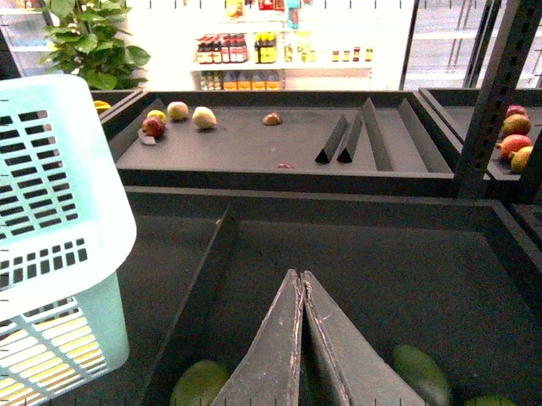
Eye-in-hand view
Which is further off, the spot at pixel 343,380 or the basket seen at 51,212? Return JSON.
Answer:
{"answer": "basket seen at 51,212"}
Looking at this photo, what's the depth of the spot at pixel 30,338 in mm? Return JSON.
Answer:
{"answer_mm": 230}
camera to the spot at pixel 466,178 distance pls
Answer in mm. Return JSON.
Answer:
{"answer_mm": 715}
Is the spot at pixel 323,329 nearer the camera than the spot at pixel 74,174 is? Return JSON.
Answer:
{"answer": true}
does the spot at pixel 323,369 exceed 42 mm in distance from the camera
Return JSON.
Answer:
{"answer": true}
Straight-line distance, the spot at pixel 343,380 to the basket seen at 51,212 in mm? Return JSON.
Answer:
{"answer_mm": 462}
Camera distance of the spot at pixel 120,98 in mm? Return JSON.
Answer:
{"answer_mm": 1498}
